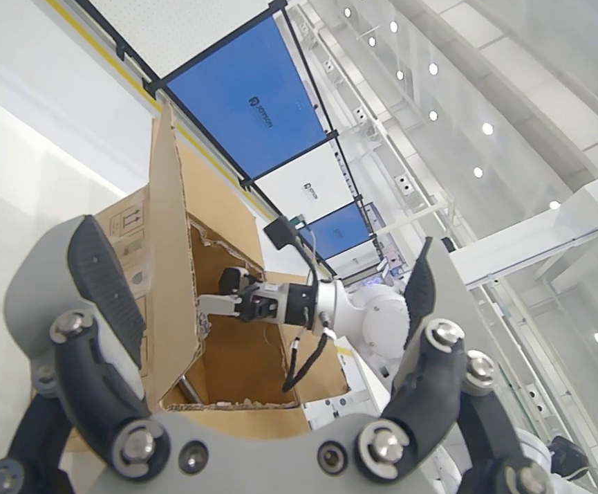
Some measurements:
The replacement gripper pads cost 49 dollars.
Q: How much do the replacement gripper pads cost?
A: 49 dollars.
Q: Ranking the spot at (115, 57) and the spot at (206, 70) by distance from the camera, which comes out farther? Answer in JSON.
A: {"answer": "spot at (206, 70)"}
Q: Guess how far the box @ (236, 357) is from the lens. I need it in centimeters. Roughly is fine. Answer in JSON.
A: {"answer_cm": 58}
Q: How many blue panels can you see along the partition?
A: There are two blue panels.
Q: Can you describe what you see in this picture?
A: Between my gripper's two fingers, I see a white robot arm with a black gripper reaching into an open cardboard box, with blue and white panels and a bright ceiling with round lights behind it.
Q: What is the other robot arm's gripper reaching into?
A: An open cardboard box.
